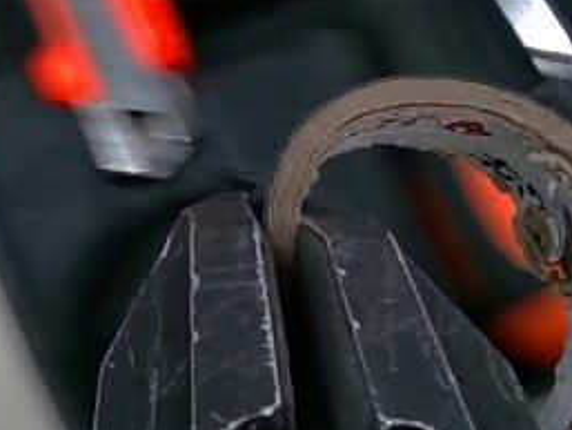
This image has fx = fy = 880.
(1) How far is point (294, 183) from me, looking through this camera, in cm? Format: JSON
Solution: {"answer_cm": 10}
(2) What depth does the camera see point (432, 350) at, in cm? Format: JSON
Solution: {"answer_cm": 7}
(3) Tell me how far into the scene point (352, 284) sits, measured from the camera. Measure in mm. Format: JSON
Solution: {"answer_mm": 81}
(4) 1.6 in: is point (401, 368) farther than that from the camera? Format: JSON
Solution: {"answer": true}
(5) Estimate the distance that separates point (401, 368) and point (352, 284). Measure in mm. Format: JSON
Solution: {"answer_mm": 12}
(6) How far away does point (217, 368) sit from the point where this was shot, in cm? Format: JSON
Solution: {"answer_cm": 7}
